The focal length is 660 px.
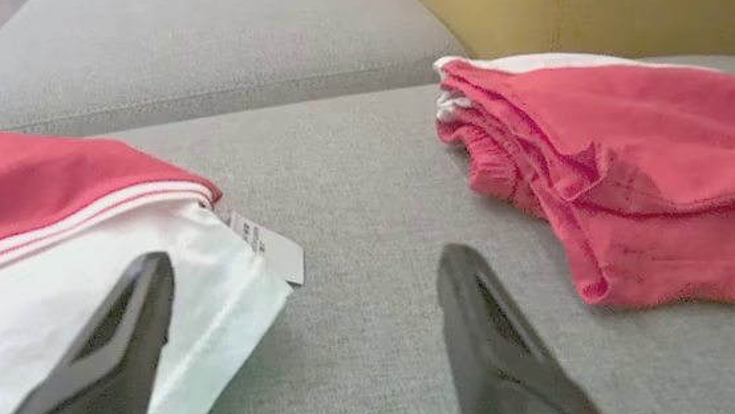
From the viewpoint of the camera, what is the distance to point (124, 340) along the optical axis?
0.277 ft

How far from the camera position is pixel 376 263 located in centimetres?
26.6

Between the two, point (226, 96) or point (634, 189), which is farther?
point (226, 96)

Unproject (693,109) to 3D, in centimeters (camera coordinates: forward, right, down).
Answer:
(30.4, 14.2, -4.3)

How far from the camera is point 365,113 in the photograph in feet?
1.359

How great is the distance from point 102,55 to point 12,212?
45.7 centimetres

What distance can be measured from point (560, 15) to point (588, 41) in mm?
33

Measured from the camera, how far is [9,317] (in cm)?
17.6

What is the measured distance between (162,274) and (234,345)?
108mm

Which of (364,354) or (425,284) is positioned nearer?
(364,354)

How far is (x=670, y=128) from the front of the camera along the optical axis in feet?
0.954

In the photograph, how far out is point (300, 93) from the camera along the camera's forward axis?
0.603 meters

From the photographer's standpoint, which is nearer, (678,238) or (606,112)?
(678,238)

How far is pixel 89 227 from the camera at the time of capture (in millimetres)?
211

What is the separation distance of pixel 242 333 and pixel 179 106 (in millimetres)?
418

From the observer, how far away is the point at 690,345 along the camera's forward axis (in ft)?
0.744

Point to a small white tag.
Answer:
(263, 243)

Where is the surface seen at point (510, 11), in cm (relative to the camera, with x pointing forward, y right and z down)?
(62.8, 13.0, -18.1)
